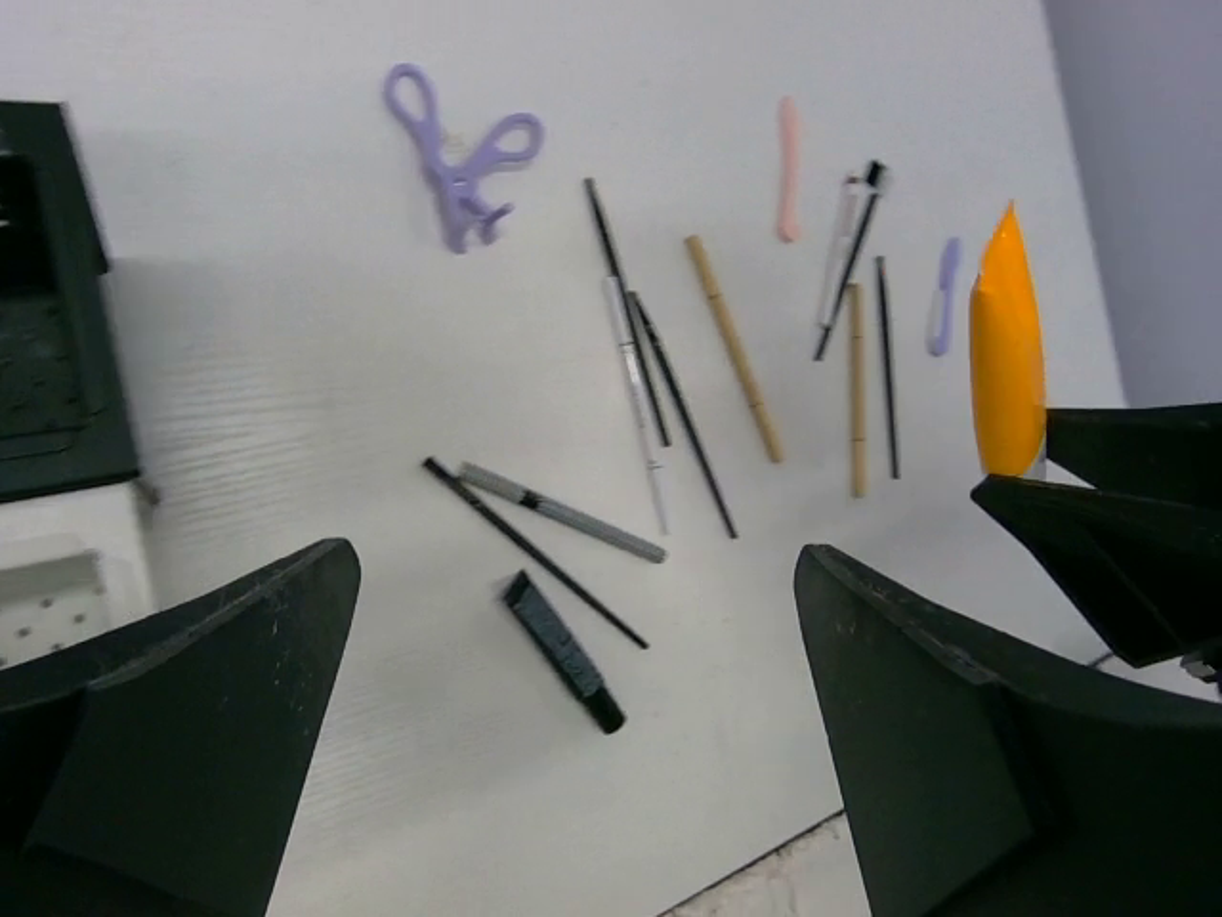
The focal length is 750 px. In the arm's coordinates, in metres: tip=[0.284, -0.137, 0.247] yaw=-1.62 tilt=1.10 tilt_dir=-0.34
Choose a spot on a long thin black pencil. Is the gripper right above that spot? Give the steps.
Long thin black pencil: pixel (537, 554)
Spot straight below the gripper: (350, 567)
Gap right in the picture ≈ 0.094 m
Gap up in the picture ≈ 0.008 m
Picture right, in the arm's axes = (cos(yaw), sin(yaw)) = (cos(-1.62), sin(-1.62)) = (-0.049, -0.999)
Picture up, in the arm's axes = (-sin(yaw), cos(yaw)) = (0.999, -0.049)
Move = gap right × picture right + gap up × picture up = 0.094 × (-0.049, -0.999) + 0.008 × (0.999, -0.049) = (0.003, -0.094) m
New position = tip + move = (0.284, -0.137) + (0.003, -0.094) = (0.287, -0.231) m
Distance to move = √(0.003² + (-0.094)²) = 0.094 m
Lined up (within 0.02 m)? 0.094 ≥ 0.02, so no
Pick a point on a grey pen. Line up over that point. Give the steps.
Grey pen: pixel (564, 512)
Spot straight below the gripper: (350, 567)
Gap right in the picture ≈ 0.107 m
Gap up in the picture ≈ 0.030 m
Picture right, in the arm's axes = (cos(yaw), sin(yaw)) = (cos(-1.62), sin(-1.62)) = (-0.049, -0.999)
Picture up, in the arm's axes = (-sin(yaw), cos(yaw)) = (0.999, -0.049)
Move = gap right × picture right + gap up × picture up = 0.107 × (-0.049, -0.999) + 0.030 × (0.999, -0.049) = (0.025, -0.108) m
New position = tip + move = (0.284, -0.137) + (0.025, -0.108) = (0.309, -0.245) m
Distance to move = √(0.025² + (-0.108)²) = 0.111 m
Lined up before the move (within 0.02 m)? 0.111 ≥ 0.02, so no
